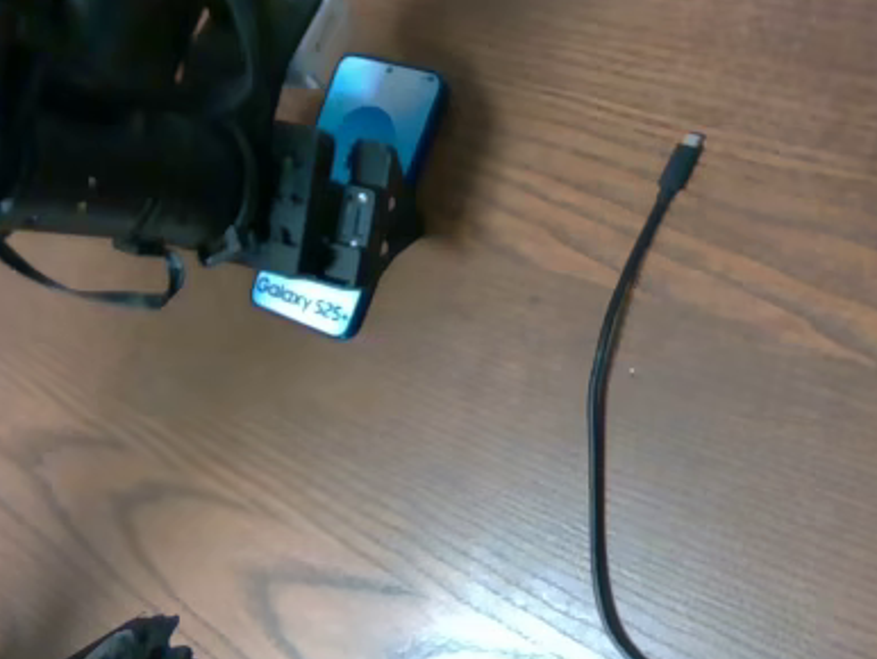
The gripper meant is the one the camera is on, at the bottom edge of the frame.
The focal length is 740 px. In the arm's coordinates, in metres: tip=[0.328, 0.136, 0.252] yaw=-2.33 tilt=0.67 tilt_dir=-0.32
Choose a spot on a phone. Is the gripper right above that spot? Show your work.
Phone: at (385, 101)
Where the gripper would land: (698, 551)
Offset right in the picture ≈ -0.159 m
Offset up in the picture ≈ 0.240 m
Picture right, in the arm's axes = (cos(yaw), sin(yaw)) = (cos(-2.33), sin(-2.33)) = (-0.688, -0.725)
Picture up, in the arm's axes = (-sin(yaw), cos(yaw)) = (0.725, -0.688)
Move = offset right * picture right + offset up * picture up = -0.159 * (-0.688, -0.725) + 0.240 * (0.725, -0.688) = (0.283, -0.050) m
Goal = tip + move = (0.328, 0.136) + (0.283, -0.050) = (0.611, 0.086) m
Distance to move = sqrt(0.283^2 + (-0.050)^2) = 0.287 m
Lined up (within 0.02 m)? 0.287 >= 0.02, so no
